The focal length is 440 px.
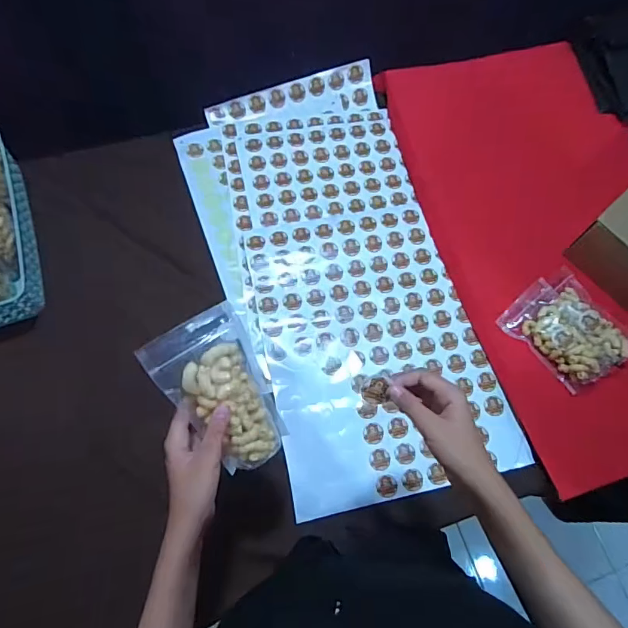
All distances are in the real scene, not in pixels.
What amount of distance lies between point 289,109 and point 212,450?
0.671 meters

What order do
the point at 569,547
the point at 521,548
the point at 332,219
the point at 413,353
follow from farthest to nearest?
the point at 569,547 > the point at 332,219 > the point at 413,353 > the point at 521,548

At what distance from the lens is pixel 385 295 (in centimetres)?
72.4

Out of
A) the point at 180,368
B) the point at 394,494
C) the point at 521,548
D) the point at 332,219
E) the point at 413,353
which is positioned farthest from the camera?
the point at 332,219

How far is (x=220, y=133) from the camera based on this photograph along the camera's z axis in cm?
83.5

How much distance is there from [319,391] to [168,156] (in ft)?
1.608

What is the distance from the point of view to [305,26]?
2.550ft

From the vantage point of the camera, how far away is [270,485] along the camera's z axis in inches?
24.46

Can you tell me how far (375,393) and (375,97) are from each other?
2.209ft

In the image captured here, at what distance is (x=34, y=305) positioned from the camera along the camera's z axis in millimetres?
681

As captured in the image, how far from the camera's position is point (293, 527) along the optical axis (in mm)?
603

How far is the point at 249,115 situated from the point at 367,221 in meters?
0.299

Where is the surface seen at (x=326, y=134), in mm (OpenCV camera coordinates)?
(25, -326, 835)

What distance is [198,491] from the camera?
407 millimetres

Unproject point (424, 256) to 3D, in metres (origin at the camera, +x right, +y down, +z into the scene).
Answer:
(0.193, -0.098, 0.758)

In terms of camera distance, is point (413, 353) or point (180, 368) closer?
point (180, 368)

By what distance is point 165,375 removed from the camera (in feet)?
1.360

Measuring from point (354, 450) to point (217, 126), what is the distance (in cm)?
62.3

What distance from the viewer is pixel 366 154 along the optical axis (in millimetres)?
830

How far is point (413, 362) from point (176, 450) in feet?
1.280

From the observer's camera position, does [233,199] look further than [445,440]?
Yes

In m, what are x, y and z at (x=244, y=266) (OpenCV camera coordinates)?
(-0.111, -0.075, 0.733)

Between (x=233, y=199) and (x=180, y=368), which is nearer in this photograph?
(x=180, y=368)
